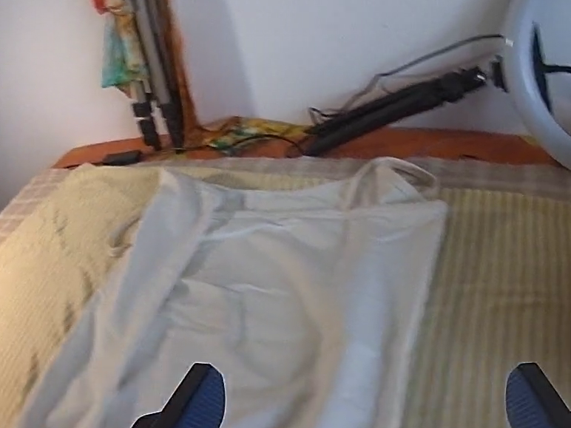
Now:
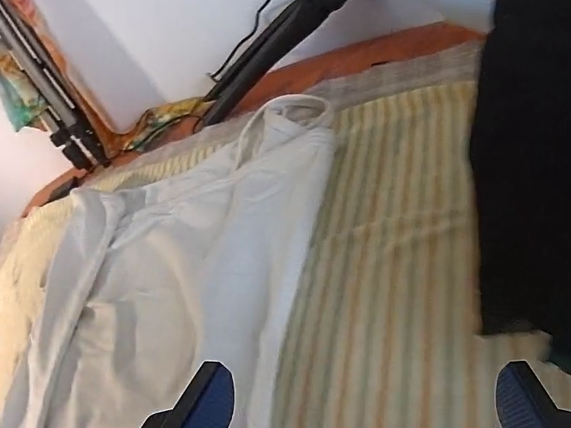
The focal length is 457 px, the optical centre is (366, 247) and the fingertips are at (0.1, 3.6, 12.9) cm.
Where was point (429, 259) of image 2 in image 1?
[518, 320]
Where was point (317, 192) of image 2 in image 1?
[433, 250]
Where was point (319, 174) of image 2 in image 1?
[436, 236]
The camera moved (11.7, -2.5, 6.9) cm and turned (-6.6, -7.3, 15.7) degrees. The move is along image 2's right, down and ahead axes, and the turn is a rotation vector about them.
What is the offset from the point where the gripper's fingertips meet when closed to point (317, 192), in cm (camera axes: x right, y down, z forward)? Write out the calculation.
In image 1: (433, 250)
Lens distortion: small
Corrected for the turn = (433, 250) rotated by (6.6, 7.3, -15.7) degrees = (485, 170)
Disparity in x = 485 - 317 = 168 px
Pixels from centre = 485 - 366 = 119 px
Depth = (focal length × move right - pixels from centre × move ahead) / disparity = (457 × 11.7 - 119 × 6.9) / 168 = (5346.9 - 821.1) / 168 = 4525.8 / 168 = 26.9 cm
Right of the camera = (x - centre x) × depth / focal length = (317 - 366) × 26.9 / 457 = -2.9 cm
Down from the camera = (y - centre y) × depth / focal length = (192 - 247) × 26.9 / 457 = -3.2 cm
Offset = (right, down, depth) - fingertips = (-2.9, -3.2, 26.9) - (0.1, 3.6, 12.9) = (-3.0, -6.8, 14.0) cm
Between the fingers? no
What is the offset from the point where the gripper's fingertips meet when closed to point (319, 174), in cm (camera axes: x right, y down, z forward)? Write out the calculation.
In image 1: (436, 236)
Lens distortion: small
Corrected for the turn = (436, 236) rotated by (6.6, 7.3, -15.7) degrees = (484, 155)
Disparity in x = 484 - 319 = 165 px
Pixels from centre = 484 - 366 = 118 px
Depth = (focal length × move right - pixels from centre × move ahead) / disparity = (457 × 11.7 - 118 × 6.9) / 165 = (5346.9 - 814.2) / 165 = 4532.7 / 165 = 27.5 cm
Right of the camera = (x - centre x) × depth / focal length = (319 - 366) × 27.5 / 457 = -2.8 cm
Down from the camera = (y - centre y) × depth / focal length = (174 - 247) × 27.5 / 457 = -4.4 cm
Offset = (right, down, depth) - fingertips = (-2.8, -4.4, 27.5) - (0.1, 3.6, 12.9) = (-2.9, -8.0, 14.6) cm
Between the fingers? no
